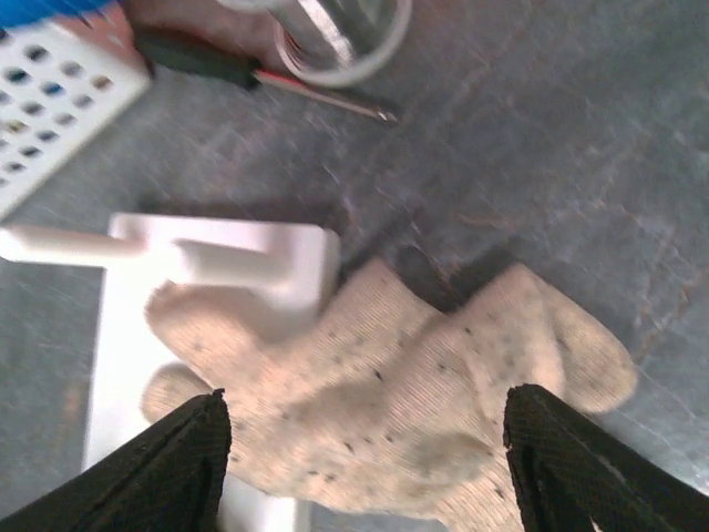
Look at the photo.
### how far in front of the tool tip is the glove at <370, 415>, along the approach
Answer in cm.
Around 4.0 cm

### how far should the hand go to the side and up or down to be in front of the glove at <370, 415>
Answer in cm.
0.5 cm right; 4.2 cm down

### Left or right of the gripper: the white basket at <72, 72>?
Left

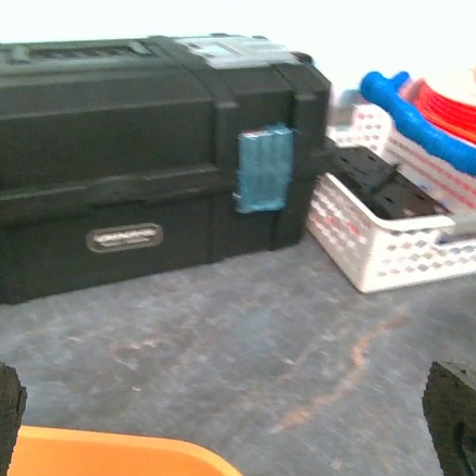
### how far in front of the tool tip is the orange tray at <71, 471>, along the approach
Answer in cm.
Around 8.7 cm

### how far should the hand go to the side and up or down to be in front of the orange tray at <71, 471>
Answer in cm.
8.7 cm left; 13.8 cm down

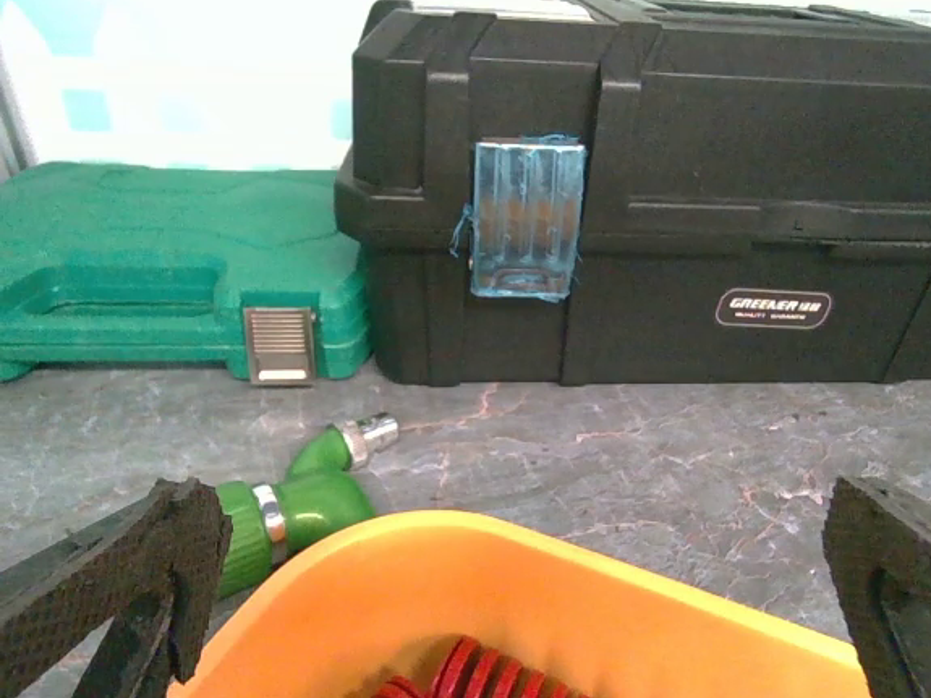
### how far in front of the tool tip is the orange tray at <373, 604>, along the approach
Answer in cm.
Around 5.8 cm

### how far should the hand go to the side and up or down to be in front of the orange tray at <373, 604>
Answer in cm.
4.7 cm left; 8.4 cm down

